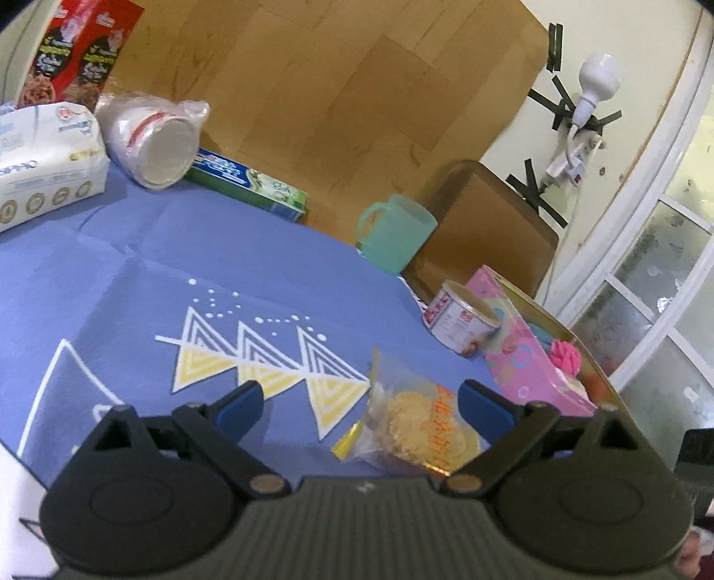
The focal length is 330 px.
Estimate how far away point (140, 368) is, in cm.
13.0
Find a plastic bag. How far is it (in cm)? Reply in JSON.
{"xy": [150, 134], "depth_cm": 23.2}
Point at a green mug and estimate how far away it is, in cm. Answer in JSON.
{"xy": [402, 228], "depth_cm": 44.0}
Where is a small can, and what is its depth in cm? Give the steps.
Location: (459, 319)
Edge pixels: (433, 299), (486, 339)
Span in the image = √((486 - 433)² + (339 - 299)²) = 66 px
Real span ≈ 7.6 cm
Distance from the camera = focal length · real span / span in the image = 330 · 7.6 / 66 = 38.0 cm
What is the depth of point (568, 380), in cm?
44.9
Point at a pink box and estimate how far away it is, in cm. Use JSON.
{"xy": [519, 363], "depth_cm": 33.0}
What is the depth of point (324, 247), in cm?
39.9
